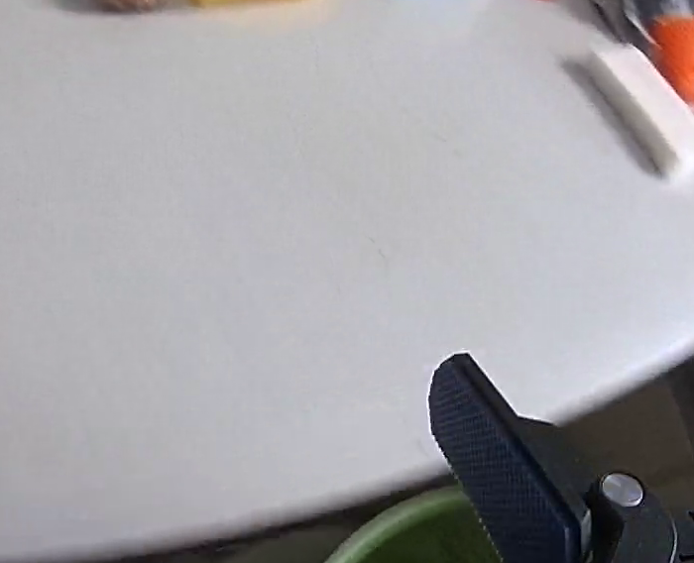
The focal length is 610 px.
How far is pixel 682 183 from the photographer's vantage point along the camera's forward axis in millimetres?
378

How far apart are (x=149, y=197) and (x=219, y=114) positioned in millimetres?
63

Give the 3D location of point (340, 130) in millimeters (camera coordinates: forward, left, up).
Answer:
(310, 2, 77)

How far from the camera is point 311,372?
24.5 cm

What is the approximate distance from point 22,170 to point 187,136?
8.2cm

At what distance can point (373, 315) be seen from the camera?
0.868 feet

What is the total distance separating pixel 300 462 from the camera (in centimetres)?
22.7

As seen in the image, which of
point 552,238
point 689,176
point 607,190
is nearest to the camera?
point 552,238

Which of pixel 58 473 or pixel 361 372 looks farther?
pixel 361 372

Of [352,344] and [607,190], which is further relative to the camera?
[607,190]

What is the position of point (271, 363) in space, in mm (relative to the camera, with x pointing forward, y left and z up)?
(242, 29, -33)

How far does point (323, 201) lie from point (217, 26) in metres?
0.133

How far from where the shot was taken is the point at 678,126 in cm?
37.5

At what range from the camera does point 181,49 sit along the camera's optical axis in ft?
1.017

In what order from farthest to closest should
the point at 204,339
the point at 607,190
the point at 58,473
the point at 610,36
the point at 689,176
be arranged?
the point at 610,36 > the point at 689,176 > the point at 607,190 > the point at 204,339 > the point at 58,473

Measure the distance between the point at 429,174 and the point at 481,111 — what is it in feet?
0.225

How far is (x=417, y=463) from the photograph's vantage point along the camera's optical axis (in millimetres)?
239

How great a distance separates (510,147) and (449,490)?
0.735ft

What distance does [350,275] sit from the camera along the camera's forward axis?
0.271 m

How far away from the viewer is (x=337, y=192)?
0.954 feet

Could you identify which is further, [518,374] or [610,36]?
[610,36]

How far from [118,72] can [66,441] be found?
0.635 ft

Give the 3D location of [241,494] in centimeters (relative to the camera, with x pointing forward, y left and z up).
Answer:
(21.5, 3.5, -7.9)
